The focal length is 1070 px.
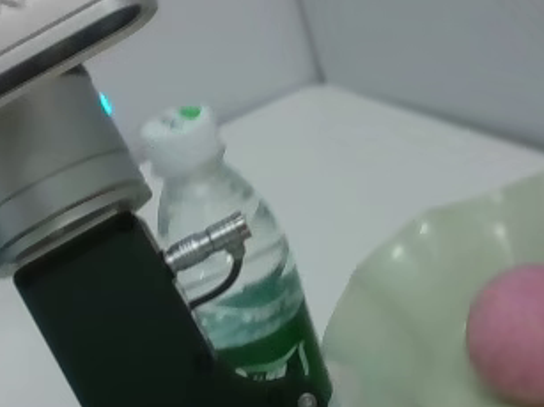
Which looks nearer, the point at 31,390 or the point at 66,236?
the point at 66,236

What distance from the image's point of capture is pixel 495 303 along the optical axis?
482mm

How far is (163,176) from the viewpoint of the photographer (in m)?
0.45

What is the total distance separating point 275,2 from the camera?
0.94 m

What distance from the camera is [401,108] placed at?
2.828ft

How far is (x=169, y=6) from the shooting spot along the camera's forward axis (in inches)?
35.41

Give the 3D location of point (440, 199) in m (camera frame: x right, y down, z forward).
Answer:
(0.110, -0.003, 0.707)

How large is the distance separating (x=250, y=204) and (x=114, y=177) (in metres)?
0.15

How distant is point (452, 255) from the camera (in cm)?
55.9

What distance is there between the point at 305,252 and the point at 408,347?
0.601 ft

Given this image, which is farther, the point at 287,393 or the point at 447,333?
the point at 447,333

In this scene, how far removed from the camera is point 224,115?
0.95 m

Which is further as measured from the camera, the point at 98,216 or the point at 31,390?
the point at 31,390

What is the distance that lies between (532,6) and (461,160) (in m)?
0.12

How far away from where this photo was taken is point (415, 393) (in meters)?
0.49

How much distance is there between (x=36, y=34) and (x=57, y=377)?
413 millimetres

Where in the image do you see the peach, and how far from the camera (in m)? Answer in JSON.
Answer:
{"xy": [539, 335], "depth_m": 0.467}

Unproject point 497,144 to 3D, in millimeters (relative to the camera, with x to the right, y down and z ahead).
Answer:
(156, -41, 754)
